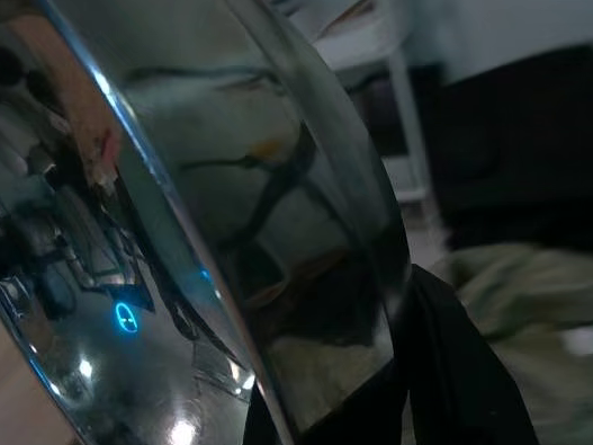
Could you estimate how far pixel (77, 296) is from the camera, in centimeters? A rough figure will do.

about 19 cm

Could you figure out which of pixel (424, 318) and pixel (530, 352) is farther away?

pixel (530, 352)

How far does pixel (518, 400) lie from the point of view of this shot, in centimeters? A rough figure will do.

about 7 cm

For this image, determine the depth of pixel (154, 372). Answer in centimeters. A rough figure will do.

about 19 cm

